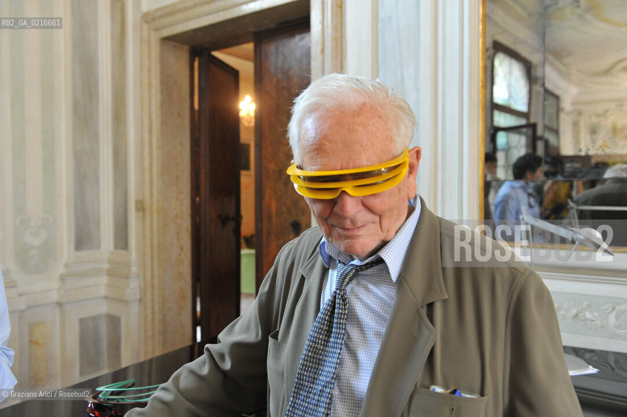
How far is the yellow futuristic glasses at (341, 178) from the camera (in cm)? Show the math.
Edge pixels: (290, 180), (408, 166)
Real span ~ 16.8 cm
Apparent span = sqrt((408 - 290)**2 + (180 - 166)**2) = 119 px
Focal length ~ 560 px
Depth = focal length * real span / apparent span = 560 * 16.8 / 119 = 79.1 cm
